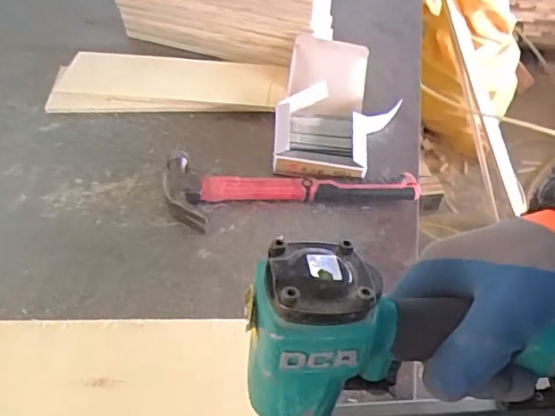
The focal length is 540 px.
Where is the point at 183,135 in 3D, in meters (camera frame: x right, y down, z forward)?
(-0.136, -0.106, 0.776)

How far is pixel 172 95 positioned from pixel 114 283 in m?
0.335

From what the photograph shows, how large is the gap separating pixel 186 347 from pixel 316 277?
182 millimetres

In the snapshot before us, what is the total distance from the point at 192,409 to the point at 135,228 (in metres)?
0.317

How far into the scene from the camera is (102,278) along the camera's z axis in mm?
597

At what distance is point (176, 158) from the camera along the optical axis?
0.706 metres

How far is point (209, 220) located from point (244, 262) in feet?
0.255

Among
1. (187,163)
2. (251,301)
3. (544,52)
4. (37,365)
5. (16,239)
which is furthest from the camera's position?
(544,52)

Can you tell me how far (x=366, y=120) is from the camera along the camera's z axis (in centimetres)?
78.6

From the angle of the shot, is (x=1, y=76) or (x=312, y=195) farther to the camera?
(x=1, y=76)

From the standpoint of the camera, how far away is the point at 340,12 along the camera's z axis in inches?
39.80

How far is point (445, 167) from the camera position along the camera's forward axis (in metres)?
1.907

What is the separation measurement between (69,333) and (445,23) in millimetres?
1579

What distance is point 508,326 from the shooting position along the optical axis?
0.270 m

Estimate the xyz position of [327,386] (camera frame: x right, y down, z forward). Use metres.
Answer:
(0.025, 0.091, 0.272)

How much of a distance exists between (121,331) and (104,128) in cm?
45.3

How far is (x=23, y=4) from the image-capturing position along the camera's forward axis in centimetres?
91.0

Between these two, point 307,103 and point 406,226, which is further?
point 307,103

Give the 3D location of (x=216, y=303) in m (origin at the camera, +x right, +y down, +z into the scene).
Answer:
(-0.065, 0.103, 0.576)

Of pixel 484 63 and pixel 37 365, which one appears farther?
pixel 484 63

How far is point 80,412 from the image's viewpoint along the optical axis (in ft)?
1.240

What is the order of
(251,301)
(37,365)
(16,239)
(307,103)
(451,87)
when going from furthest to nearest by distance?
(451,87) > (307,103) > (16,239) > (37,365) > (251,301)

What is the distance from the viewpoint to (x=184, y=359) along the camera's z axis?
39.4 cm
